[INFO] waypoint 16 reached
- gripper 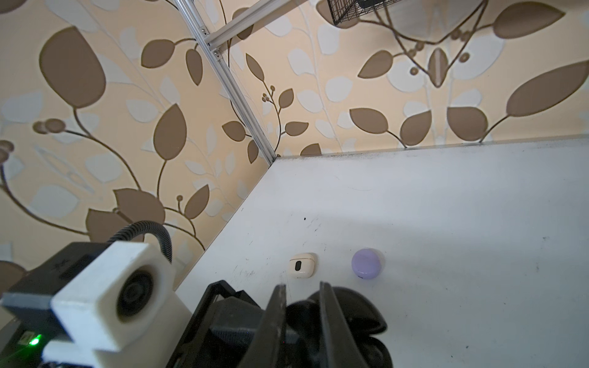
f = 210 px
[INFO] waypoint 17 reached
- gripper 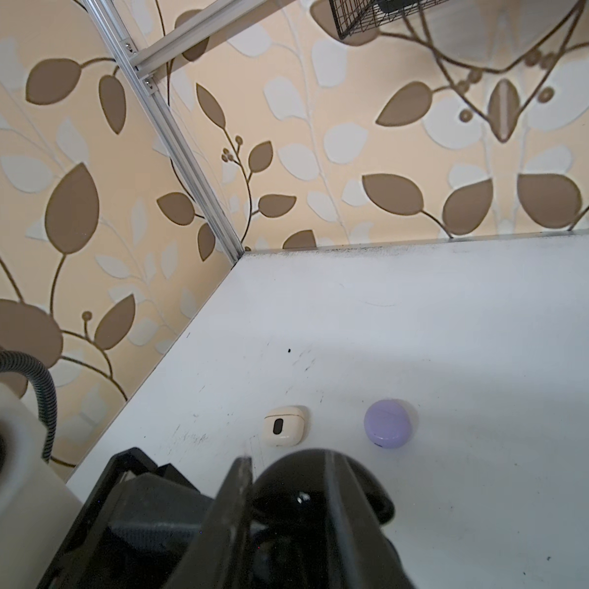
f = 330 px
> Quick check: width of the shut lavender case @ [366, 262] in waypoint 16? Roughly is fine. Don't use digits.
five centimetres
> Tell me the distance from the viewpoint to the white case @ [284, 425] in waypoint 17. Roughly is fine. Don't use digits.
forty centimetres
